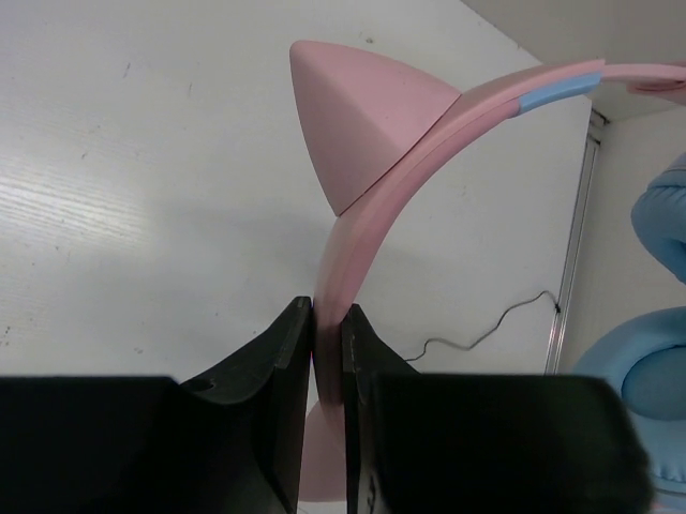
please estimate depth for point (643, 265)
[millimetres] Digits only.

786

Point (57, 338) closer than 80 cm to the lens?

Yes.

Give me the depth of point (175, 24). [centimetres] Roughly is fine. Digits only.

46

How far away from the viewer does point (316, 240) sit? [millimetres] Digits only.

558

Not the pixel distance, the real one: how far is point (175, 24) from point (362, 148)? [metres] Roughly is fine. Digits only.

0.46

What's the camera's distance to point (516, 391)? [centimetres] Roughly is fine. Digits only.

3

